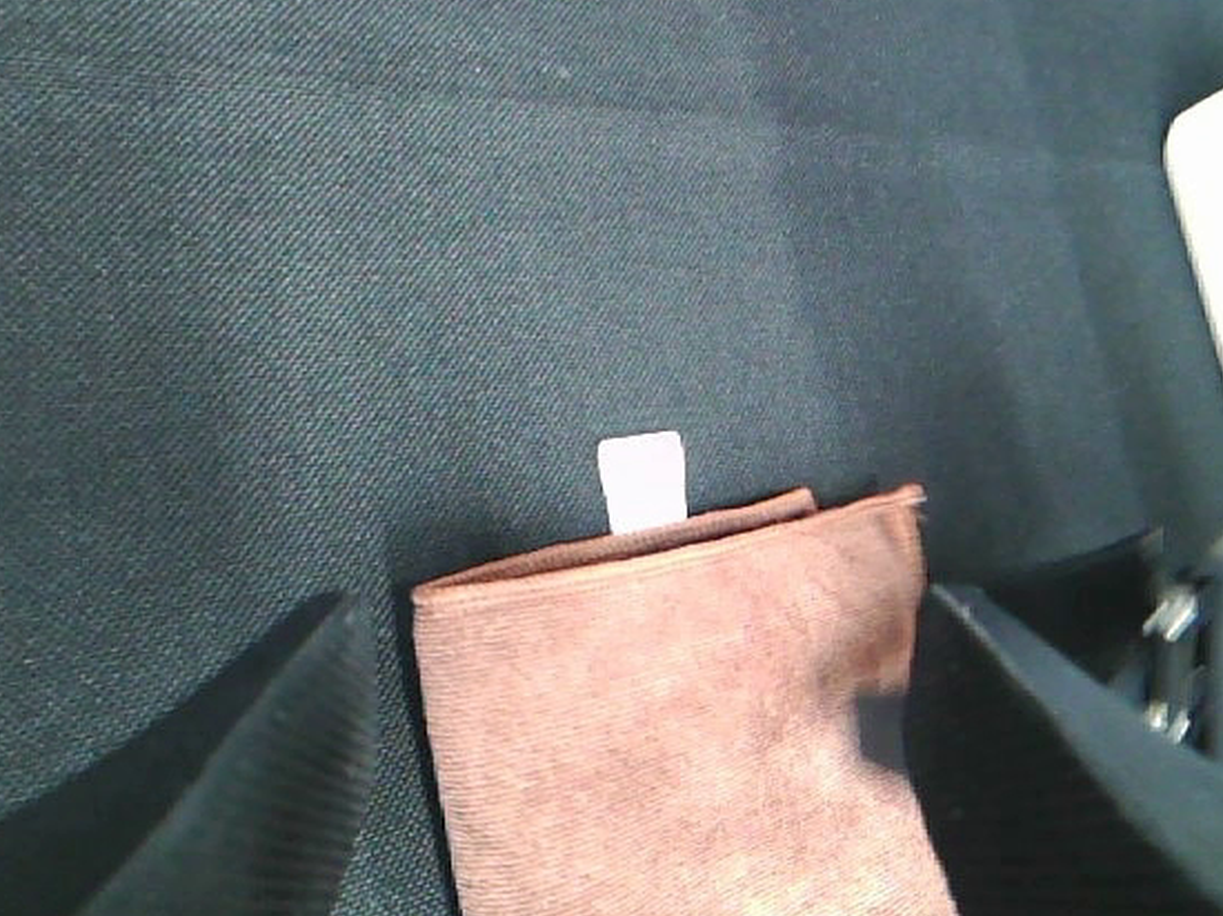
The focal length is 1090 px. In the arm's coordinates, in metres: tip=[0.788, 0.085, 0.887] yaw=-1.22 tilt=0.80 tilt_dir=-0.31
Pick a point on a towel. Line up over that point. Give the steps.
Towel: pixel (690, 765)
Going straight down, the gripper lands at: (260, 656)
Offset right in the picture ≈ 0.118 m
Offset up in the picture ≈ -0.028 m
Picture right, in the arm's axes = (cos(yaw), sin(yaw)) = (cos(-1.22), sin(-1.22)) = (0.344, -0.939)
Picture up, in the arm's axes = (-sin(yaw), cos(yaw)) = (0.939, 0.344)
Move = offset right * picture right + offset up * picture up = 0.118 * (0.344, -0.939) + (-0.028) * (0.939, 0.344) = (0.014, -0.120) m
New position = tip + move = (0.788, 0.085) + (0.014, -0.120) = (0.802, -0.035) m
Distance to move = sqrt(0.014^2 + (-0.120)^2) = 0.121 m
Lined up before the move (within 0.02 m)? 0.121 >= 0.02, so no
